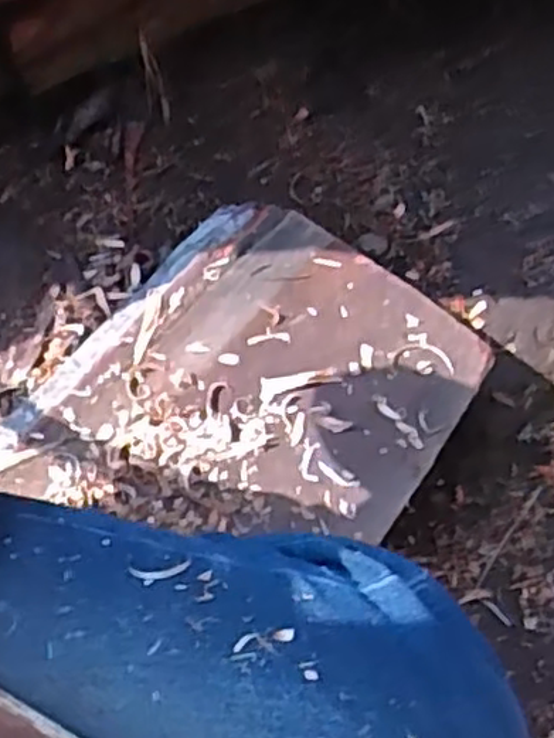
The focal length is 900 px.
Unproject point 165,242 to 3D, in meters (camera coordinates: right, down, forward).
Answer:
(-0.113, -0.128, 0.924)

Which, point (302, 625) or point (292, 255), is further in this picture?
point (292, 255)

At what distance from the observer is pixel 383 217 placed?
0.985 m

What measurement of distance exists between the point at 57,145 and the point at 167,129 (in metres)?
0.114

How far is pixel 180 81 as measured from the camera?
0.953 meters

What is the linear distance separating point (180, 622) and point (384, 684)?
0.195 ft

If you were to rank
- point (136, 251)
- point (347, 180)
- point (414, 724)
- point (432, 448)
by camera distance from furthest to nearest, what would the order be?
point (347, 180) > point (136, 251) > point (432, 448) > point (414, 724)

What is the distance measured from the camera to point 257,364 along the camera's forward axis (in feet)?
2.573

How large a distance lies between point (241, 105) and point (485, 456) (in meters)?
0.455

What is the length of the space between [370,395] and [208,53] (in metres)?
0.436

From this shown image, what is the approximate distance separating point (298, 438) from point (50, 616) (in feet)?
1.654

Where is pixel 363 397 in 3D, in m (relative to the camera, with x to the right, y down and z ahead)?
(0.076, 0.025, 0.781)

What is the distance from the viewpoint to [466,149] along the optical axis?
3.371 feet

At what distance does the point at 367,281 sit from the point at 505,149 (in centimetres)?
32.3

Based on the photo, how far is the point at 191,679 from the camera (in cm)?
24.1

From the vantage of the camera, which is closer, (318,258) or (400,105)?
(318,258)

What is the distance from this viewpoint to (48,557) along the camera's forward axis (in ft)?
0.937

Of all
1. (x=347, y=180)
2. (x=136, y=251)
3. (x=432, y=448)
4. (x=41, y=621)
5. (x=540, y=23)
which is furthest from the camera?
(x=540, y=23)

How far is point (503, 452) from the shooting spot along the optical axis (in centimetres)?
93.1

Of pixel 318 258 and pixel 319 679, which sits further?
pixel 318 258

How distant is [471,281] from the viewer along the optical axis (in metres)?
0.965

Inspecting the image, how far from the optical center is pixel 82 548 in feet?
0.945

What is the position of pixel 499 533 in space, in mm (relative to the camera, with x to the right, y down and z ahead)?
(232, 171, 927)
